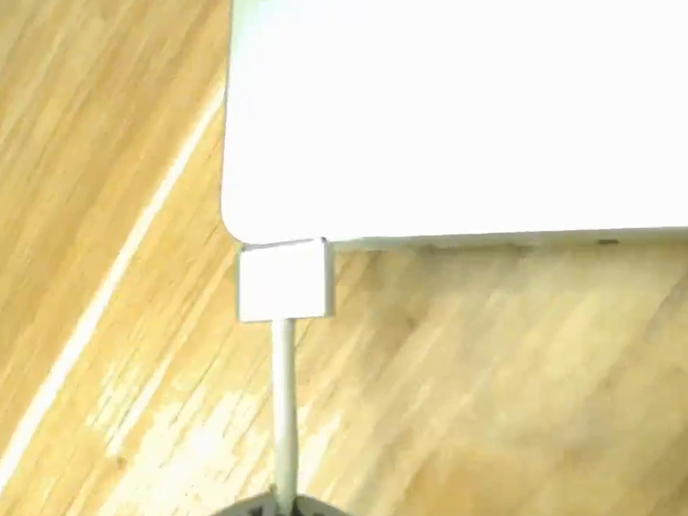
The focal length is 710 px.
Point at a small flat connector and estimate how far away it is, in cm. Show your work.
Position in the image: (286, 282)
Opposite edges: (281, 243), (287, 319)
Size in the image = √((287 - 281)² + (319 - 243)²) = 76 px
Real size ≈ 1.3 cm
Distance from the camera = focal length × real size / size in the image = 710 × 1.3 / 76 = 12.1 cm
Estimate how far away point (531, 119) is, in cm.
11.9
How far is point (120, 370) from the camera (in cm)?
17.8
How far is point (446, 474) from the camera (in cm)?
13.8
